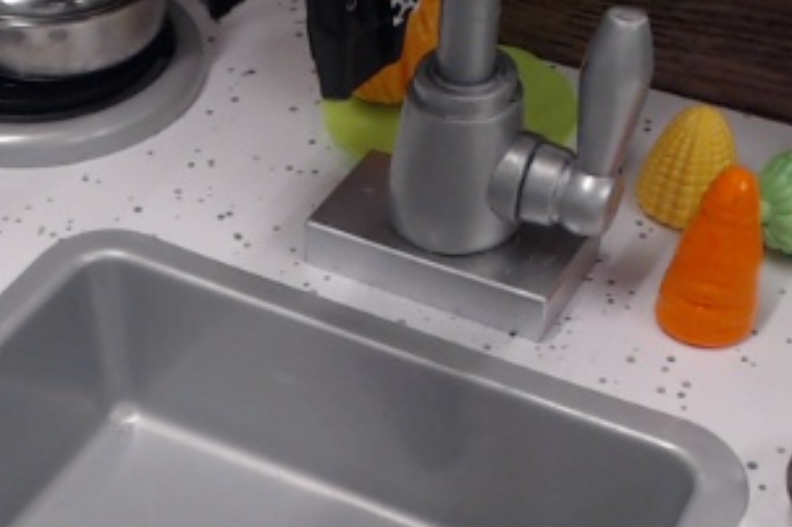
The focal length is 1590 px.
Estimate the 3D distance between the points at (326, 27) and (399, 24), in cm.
2.8
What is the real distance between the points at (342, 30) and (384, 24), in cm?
2.9
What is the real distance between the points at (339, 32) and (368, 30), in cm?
2.3
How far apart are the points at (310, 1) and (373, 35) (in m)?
0.03
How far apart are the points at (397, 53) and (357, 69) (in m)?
0.01
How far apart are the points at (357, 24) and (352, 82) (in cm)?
2.4
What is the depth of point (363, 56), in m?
0.47
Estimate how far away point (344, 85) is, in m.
0.46
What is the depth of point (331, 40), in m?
0.45
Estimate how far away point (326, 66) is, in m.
0.46
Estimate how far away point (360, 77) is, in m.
0.47
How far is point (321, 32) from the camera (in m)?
0.45
